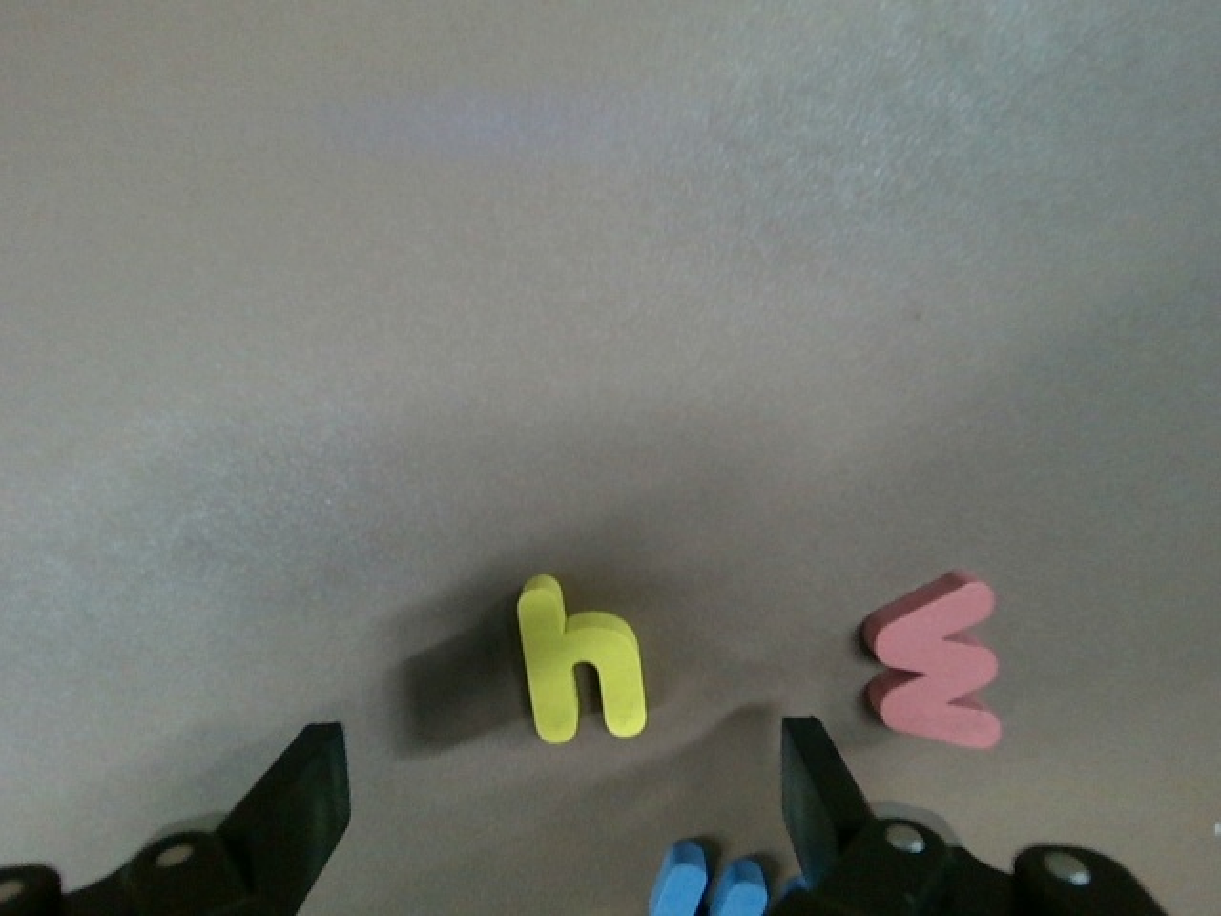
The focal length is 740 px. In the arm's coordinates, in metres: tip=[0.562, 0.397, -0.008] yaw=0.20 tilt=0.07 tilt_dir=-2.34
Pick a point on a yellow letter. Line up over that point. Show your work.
Yellow letter: at (558, 644)
Spot straight below the gripper: (565, 729)
Error right in the image: about 0.000 m
Error up in the image: about 0.025 m
Image right, in the arm's axes = (cos(yaw), sin(yaw)) = (cos(0.20), sin(0.20)) = (0.980, 0.199)
Image up, in the arm's axes = (-sin(yaw), cos(yaw)) = (-0.199, 0.980)
Move = error right * image right + error up * image up = 0.000 * (0.980, 0.199) + 0.025 * (-0.199, 0.980) = (-0.005, 0.025) m
Target = tip + move = (0.562, 0.397) + (-0.005, 0.025) = (0.557, 0.422) m
Distance to move = sqrt((-0.005)^2 + 0.025^2) = 0.025 m
Lined up before the move (within 0.02 m)? 0.025 >= 0.02, so no
